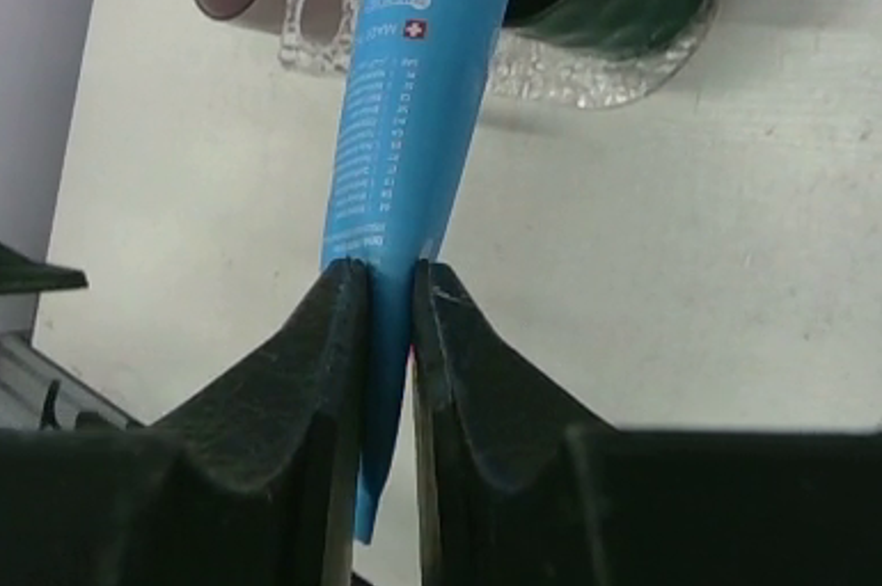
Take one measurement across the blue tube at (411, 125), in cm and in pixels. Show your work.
Real span ≈ 2.3 cm
Edge pixels: (342, 110), (471, 139)
Apparent span = √((471 − 342)² + (139 − 110)²) = 132 px
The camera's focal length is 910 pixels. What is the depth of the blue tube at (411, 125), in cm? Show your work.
Depth = focal length × real span / apparent span = 910 × 2.3 / 132 = 15.9 cm
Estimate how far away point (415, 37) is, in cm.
15.5
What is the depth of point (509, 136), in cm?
45.8
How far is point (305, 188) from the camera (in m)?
0.570
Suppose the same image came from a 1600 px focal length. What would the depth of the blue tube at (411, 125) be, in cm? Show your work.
Depth = focal length × real span / apparent span = 1600 × 2.3 / 132 = 27.9 cm
